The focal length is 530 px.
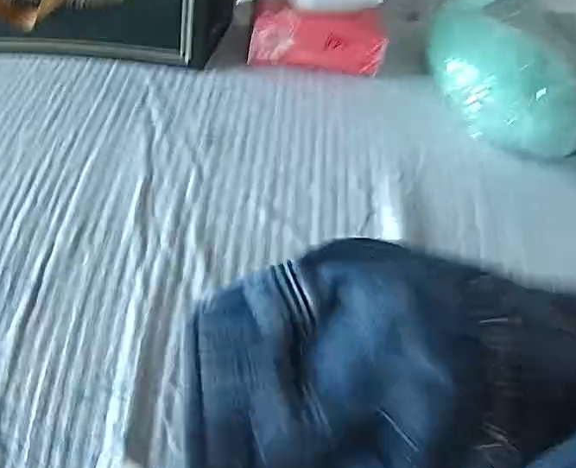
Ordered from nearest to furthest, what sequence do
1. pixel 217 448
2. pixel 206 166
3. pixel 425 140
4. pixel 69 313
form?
1. pixel 217 448
2. pixel 69 313
3. pixel 206 166
4. pixel 425 140

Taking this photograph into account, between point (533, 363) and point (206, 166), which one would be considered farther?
point (206, 166)

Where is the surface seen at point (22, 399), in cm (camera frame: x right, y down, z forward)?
(-16.2, 9.2, 27.9)

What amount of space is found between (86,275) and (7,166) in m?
0.153

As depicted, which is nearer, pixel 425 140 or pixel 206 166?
pixel 206 166

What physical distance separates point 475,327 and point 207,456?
0.146 meters

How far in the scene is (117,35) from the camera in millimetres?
421

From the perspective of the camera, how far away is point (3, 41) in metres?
0.436

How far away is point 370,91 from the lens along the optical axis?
0.523 metres

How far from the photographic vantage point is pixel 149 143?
1.437ft

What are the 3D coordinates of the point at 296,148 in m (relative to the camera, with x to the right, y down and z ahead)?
(0.007, -0.074, 0.448)

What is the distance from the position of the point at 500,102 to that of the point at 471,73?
0.124 ft

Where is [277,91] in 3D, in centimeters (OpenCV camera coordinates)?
(-1.0, -14.0, 50.5)

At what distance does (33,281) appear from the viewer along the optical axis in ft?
1.102

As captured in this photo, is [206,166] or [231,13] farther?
[231,13]

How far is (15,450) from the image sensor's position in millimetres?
257

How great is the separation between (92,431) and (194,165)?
0.745ft

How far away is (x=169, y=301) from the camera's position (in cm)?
33.5

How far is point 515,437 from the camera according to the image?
8.67 inches

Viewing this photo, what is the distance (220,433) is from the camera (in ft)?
0.762

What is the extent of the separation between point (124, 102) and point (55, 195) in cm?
13.0

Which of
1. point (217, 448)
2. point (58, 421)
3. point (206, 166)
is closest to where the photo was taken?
point (217, 448)

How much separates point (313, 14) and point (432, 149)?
6.48 inches
